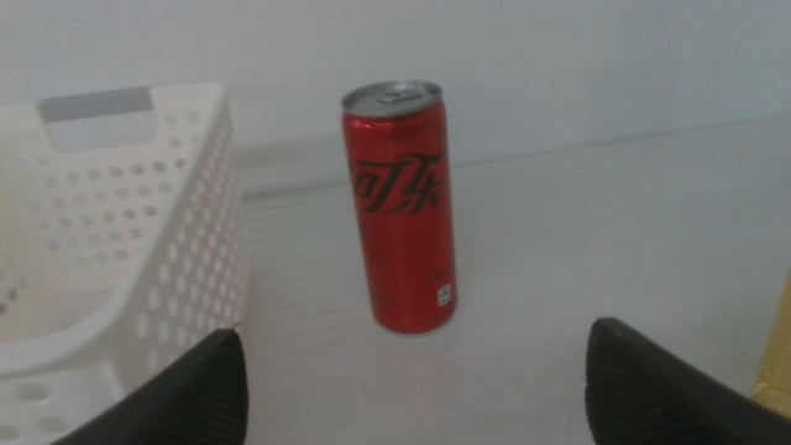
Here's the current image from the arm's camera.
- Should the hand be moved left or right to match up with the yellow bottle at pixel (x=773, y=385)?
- right
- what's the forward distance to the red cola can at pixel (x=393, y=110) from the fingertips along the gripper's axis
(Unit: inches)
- about 6.9 inches
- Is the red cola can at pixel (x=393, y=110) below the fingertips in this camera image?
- nope
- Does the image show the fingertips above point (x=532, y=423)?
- yep
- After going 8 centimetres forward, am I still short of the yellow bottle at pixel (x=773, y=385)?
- yep
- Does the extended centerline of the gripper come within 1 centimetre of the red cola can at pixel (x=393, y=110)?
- nope
